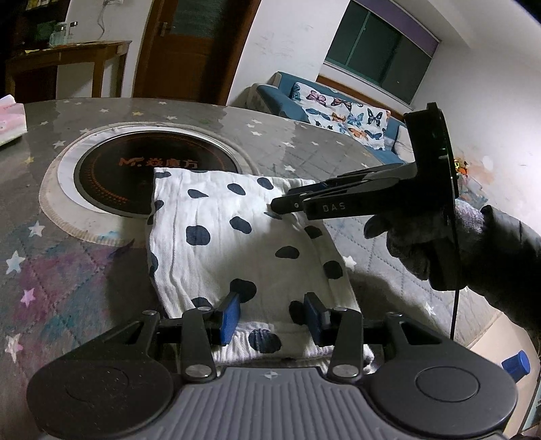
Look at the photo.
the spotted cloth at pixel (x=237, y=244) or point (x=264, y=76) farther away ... point (x=264, y=76)
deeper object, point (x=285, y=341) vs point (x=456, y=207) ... point (x=456, y=207)
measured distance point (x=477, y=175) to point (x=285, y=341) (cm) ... 343.8
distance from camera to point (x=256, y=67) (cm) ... 185.4
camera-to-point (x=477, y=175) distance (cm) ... 228.7
